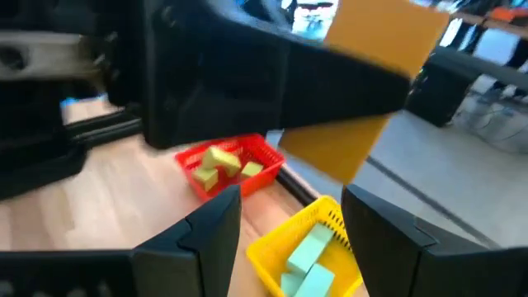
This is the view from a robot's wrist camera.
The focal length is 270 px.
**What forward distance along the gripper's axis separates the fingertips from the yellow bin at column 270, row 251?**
7.5in

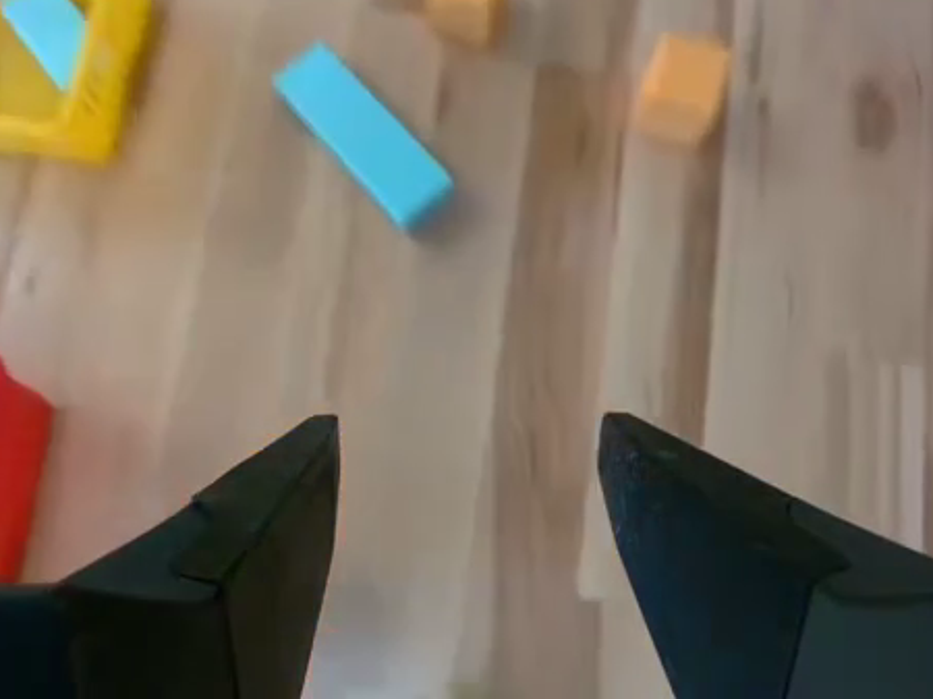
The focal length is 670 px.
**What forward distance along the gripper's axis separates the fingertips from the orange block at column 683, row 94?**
7.6in

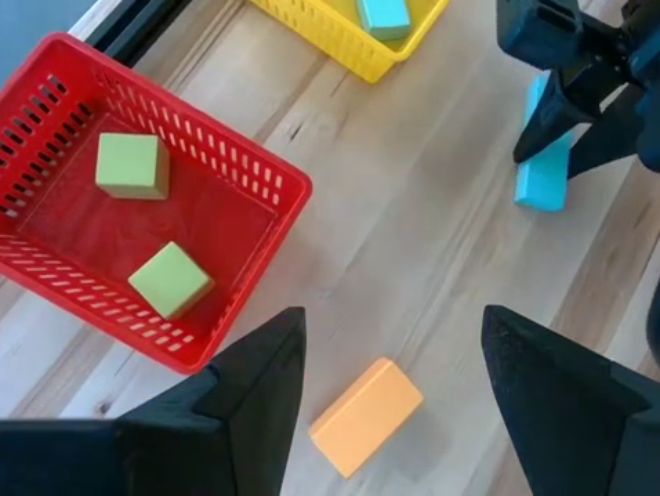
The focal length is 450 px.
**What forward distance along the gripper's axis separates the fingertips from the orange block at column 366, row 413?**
4.0in

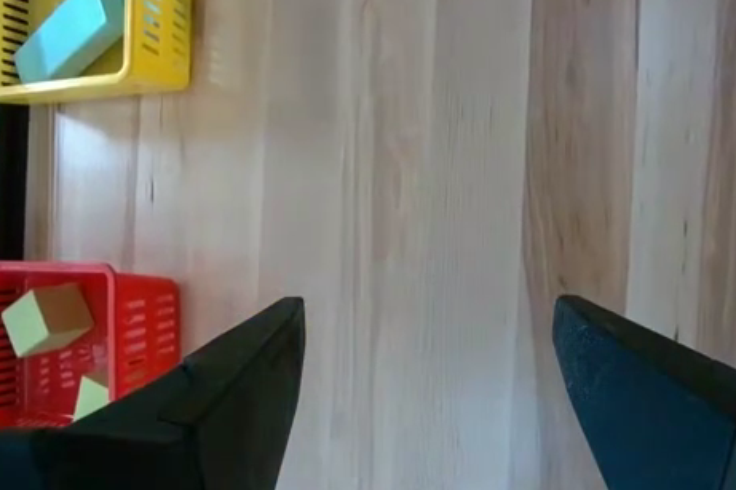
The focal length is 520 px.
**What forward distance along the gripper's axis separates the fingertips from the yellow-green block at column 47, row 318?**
6.2in

